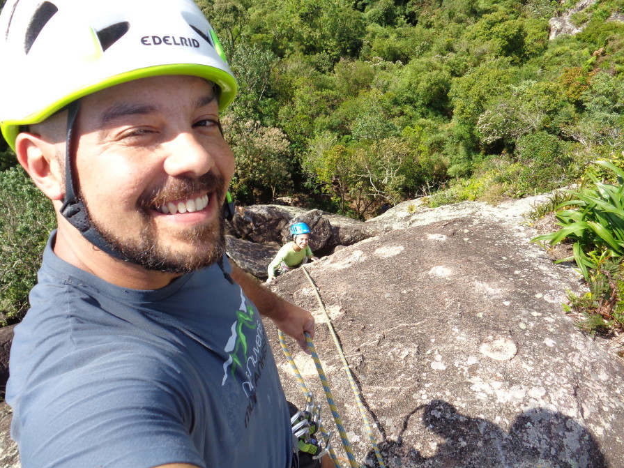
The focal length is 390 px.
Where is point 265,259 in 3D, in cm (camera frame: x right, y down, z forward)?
(-134, 75, 1129)

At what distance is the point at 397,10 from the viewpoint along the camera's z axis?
44.8 metres

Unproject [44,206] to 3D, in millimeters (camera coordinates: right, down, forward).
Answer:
(-7134, -725, 10338)

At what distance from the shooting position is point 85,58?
3.08 ft

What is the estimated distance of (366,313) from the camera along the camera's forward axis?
146 inches

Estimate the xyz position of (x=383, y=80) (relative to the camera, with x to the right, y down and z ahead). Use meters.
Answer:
(6.01, -12.83, 32.49)

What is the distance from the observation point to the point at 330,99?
29.4m

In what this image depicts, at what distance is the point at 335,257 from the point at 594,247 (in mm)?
2751

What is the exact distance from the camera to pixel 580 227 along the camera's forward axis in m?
3.70

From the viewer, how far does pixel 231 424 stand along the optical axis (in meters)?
1.09

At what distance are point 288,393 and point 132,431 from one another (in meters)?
2.45

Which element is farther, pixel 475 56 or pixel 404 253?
pixel 475 56

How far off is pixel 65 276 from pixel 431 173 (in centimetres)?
2380

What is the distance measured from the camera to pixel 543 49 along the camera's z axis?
113 ft

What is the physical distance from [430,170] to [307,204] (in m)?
7.62

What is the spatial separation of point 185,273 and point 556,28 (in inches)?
1862

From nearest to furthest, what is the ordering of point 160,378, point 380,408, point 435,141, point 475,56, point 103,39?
1. point 160,378
2. point 103,39
3. point 380,408
4. point 435,141
5. point 475,56

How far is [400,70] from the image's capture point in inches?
1343

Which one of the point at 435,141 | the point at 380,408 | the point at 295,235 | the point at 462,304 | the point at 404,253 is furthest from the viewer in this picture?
the point at 435,141

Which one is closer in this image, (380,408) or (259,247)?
(380,408)

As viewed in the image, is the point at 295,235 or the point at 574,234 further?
the point at 295,235

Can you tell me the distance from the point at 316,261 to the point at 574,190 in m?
3.21

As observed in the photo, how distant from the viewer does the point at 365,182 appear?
19989 millimetres
